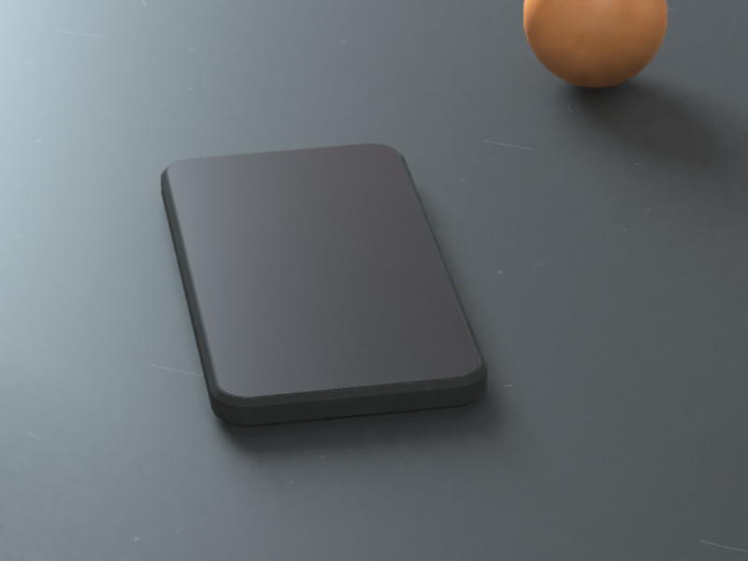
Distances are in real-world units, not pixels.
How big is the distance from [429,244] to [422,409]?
76 millimetres

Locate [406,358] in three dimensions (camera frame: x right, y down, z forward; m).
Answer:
(0.008, 0.019, 0.802)

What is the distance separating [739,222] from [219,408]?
17.3 cm

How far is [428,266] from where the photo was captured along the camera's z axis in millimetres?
846

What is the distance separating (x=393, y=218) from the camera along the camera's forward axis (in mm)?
872

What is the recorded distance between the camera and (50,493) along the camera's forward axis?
76.4cm

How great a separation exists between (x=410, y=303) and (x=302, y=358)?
0.129 ft

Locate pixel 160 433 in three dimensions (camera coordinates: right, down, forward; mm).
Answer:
(-52, 37, 788)

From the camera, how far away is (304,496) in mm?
760

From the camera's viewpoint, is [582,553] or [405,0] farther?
[405,0]

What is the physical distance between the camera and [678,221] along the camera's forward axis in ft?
2.90

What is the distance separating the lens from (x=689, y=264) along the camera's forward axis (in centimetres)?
86.2

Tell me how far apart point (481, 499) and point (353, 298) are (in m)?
0.09

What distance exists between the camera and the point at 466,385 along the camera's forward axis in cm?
79.2

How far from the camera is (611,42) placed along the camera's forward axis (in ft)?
3.09

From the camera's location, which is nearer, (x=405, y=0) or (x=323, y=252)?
(x=323, y=252)

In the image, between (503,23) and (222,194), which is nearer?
(222,194)
